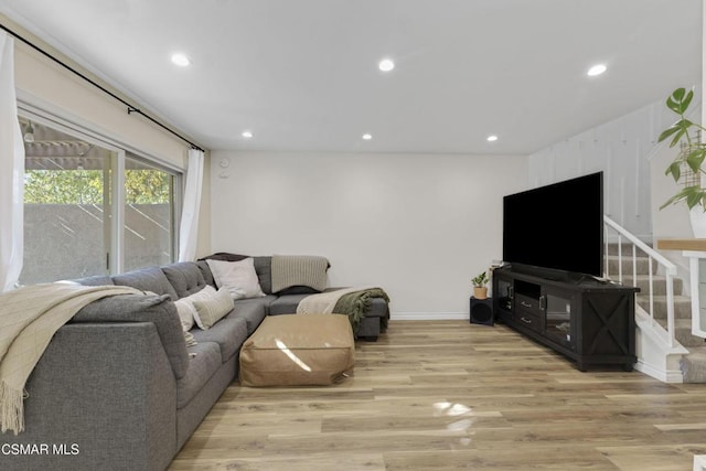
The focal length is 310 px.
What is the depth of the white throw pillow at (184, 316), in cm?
229.1
